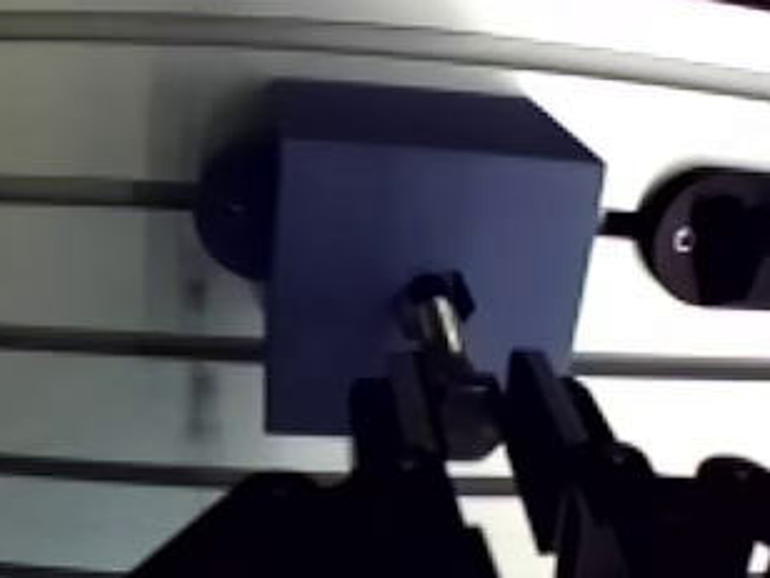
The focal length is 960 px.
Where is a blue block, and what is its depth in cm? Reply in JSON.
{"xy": [441, 181], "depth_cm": 21.1}
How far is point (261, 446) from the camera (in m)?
0.320
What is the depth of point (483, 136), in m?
0.224
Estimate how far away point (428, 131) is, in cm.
22.4
